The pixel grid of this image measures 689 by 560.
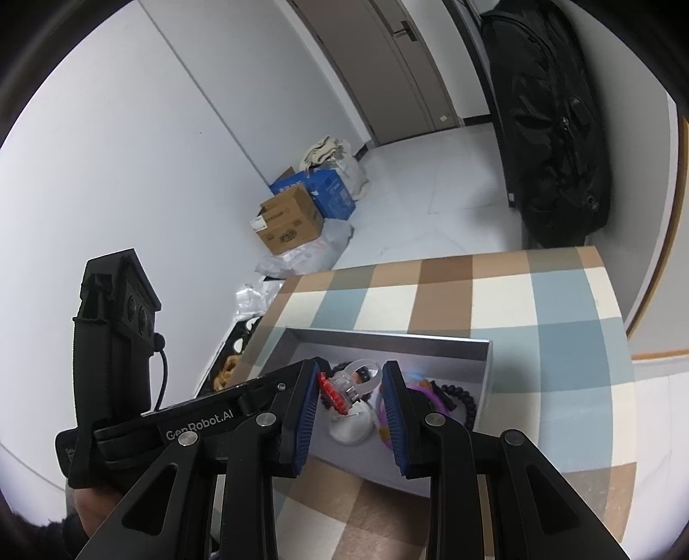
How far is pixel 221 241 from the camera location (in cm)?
105.7

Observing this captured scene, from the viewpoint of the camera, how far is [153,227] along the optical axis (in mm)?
783

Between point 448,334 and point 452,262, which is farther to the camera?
point 452,262

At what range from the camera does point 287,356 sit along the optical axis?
0.245m

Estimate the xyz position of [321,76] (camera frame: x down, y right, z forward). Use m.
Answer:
(-1.935, -0.265, 1.683)

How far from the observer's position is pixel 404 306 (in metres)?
0.282

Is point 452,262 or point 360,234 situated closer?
point 452,262

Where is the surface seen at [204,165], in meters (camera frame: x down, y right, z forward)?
(-0.605, -0.660, 0.950)

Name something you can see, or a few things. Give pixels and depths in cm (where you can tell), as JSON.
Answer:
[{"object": "purple bracelet", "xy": [435, 397]}, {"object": "checkered table", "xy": [538, 301], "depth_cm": 20.2}, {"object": "grey open box", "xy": [486, 366]}, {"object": "red flower", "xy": [344, 385], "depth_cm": 11.3}]

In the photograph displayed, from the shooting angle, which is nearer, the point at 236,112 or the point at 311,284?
the point at 311,284

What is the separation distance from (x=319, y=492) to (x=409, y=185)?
1537mm

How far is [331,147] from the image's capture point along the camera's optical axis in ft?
4.167

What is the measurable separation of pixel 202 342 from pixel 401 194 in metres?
1.244

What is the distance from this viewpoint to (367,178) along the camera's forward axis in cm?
163.9

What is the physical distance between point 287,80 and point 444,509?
2.122 m

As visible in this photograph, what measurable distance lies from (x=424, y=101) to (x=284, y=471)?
2519 millimetres

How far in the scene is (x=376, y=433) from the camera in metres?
0.197

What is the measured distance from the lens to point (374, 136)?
2.193 metres
